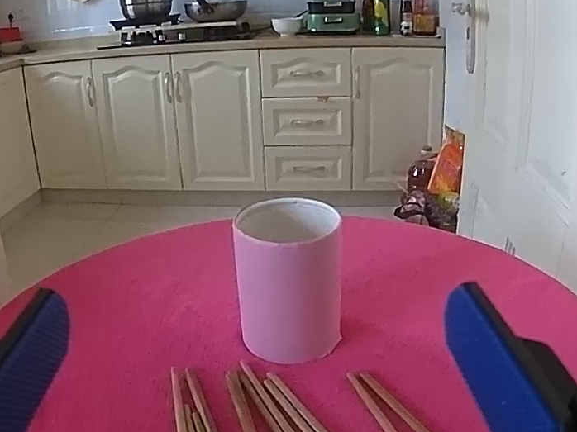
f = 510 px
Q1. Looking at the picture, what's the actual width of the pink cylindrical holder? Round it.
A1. 0.07 meters

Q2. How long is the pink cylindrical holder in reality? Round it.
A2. 0.13 meters

